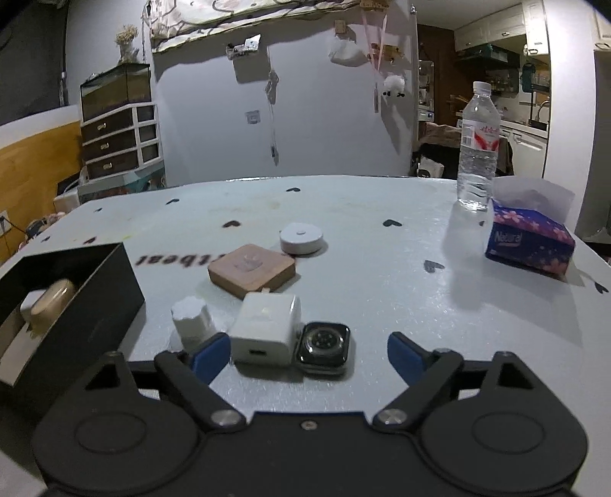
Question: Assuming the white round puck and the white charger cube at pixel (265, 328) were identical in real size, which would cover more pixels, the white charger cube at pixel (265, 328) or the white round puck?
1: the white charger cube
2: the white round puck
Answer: 1

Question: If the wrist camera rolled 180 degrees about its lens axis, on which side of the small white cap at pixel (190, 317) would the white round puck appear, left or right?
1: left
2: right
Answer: 1

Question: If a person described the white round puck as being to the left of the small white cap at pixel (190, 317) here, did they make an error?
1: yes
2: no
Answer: 1

